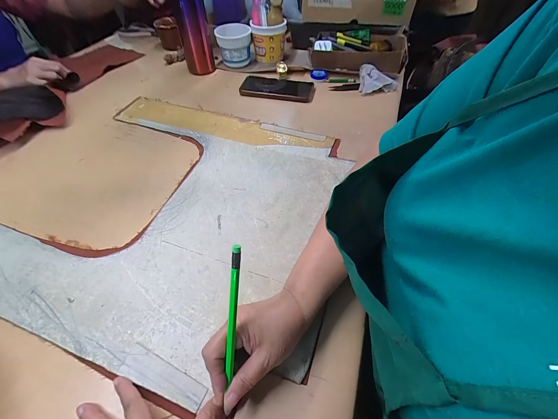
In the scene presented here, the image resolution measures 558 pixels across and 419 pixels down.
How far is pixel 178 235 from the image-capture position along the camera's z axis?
0.371 meters

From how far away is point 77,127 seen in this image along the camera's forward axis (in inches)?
20.70

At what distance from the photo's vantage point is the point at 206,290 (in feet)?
1.057

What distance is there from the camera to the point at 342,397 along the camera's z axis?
0.832 feet

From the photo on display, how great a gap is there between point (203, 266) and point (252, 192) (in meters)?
0.139

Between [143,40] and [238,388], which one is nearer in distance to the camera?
[238,388]

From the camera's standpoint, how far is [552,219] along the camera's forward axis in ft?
0.452

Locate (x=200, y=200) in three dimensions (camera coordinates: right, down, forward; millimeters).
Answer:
(-125, -15, 410)

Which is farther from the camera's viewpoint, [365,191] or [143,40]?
[143,40]

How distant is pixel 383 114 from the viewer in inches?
22.26

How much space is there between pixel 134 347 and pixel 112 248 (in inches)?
5.69

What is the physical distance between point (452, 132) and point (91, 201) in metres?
0.494

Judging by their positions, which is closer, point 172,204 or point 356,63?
point 172,204

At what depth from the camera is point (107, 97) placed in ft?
2.034

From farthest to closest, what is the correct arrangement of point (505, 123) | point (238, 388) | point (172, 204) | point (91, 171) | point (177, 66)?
point (177, 66) → point (91, 171) → point (172, 204) → point (238, 388) → point (505, 123)

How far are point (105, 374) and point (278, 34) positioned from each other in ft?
2.464

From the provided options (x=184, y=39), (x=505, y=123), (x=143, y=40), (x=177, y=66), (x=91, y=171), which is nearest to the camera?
(x=505, y=123)

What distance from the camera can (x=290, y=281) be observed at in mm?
275

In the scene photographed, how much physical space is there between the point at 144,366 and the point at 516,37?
425 millimetres

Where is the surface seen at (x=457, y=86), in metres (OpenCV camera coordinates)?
(0.151, -0.104, 0.219)

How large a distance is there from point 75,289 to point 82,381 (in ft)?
0.349

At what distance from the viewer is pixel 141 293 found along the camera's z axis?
31.8 centimetres

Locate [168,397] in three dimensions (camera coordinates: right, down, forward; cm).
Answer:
(-10.9, 18.5, 25.4)
